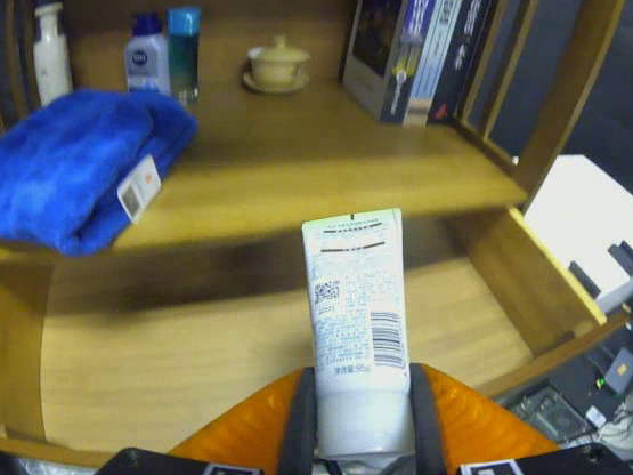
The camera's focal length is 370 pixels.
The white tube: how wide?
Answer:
3.5 cm
